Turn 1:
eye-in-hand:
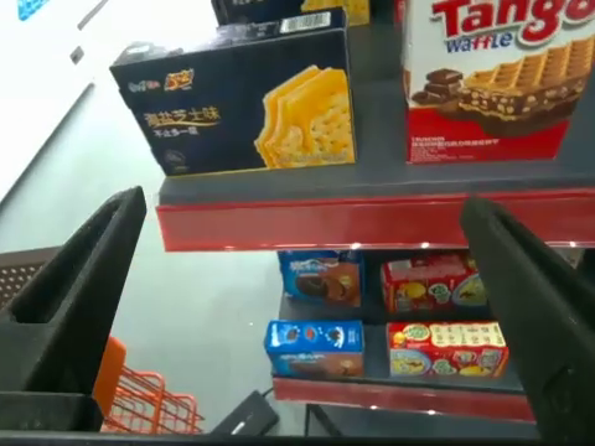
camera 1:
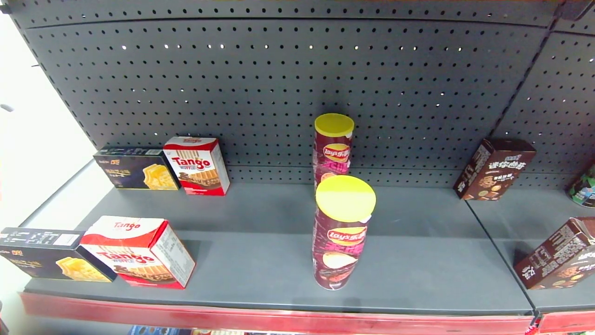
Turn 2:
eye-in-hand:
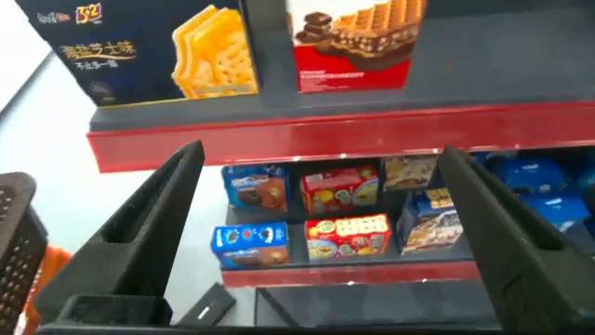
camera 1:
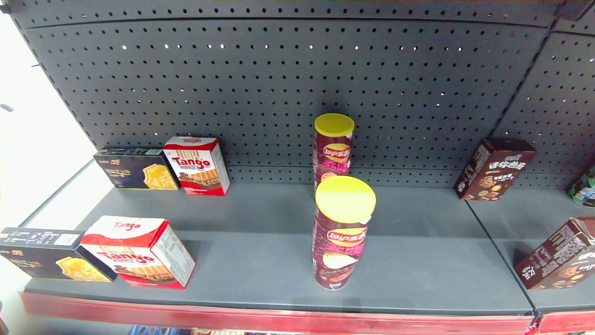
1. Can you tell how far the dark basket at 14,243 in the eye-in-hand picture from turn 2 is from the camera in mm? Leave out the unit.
299
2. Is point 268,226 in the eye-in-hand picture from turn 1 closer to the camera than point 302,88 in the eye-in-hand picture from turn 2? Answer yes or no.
no
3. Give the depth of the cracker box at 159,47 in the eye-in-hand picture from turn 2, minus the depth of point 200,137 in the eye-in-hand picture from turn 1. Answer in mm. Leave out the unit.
-63
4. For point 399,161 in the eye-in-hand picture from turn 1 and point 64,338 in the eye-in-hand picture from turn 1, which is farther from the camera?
point 399,161 in the eye-in-hand picture from turn 1
